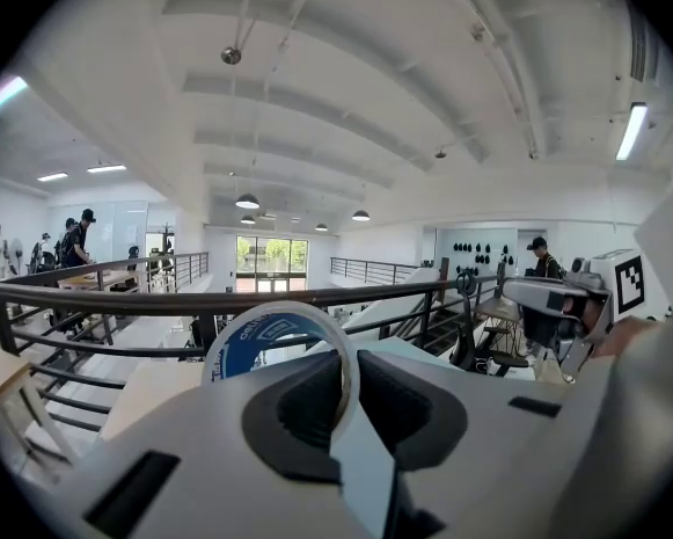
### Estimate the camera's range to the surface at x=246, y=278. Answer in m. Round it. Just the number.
6.5

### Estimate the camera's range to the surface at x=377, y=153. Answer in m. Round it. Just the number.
3.7

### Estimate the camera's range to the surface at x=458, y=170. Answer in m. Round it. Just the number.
3.4

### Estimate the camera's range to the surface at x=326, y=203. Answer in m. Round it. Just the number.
6.4

